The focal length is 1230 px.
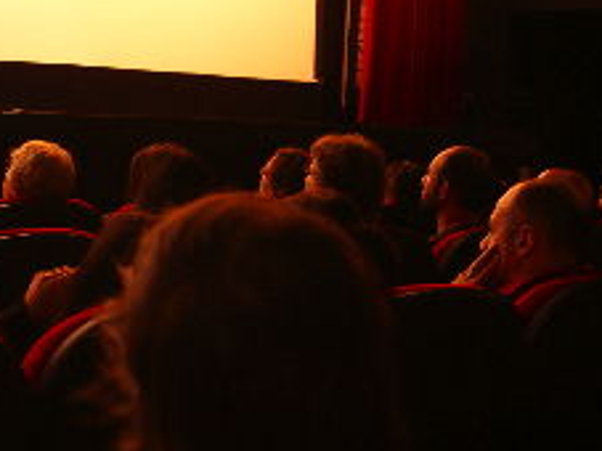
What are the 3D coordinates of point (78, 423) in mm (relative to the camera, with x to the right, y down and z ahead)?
(-347, 309, 1896)

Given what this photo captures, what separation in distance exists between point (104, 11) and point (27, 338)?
5905mm

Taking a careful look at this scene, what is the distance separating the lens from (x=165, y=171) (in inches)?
126

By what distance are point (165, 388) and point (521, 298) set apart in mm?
1521

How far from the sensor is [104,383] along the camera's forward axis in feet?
6.20

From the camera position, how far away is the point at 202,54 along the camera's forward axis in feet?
28.7

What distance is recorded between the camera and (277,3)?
29.9ft

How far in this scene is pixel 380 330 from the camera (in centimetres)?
108

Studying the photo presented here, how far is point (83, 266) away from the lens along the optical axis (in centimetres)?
246

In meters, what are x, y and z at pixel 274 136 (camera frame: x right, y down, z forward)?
(-0.17, -0.54, 7.62)

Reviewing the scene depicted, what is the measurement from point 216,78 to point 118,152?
205cm

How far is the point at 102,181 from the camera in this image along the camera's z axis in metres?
6.86

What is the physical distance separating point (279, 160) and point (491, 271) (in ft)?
5.26

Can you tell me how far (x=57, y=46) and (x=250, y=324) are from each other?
24.2ft

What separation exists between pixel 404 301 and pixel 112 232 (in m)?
0.68

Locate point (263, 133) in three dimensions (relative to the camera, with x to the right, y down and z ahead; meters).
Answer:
(-0.23, -0.56, 7.56)

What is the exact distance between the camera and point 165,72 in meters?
8.58

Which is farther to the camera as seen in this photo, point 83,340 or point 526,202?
point 526,202

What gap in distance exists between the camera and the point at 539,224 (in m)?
2.82
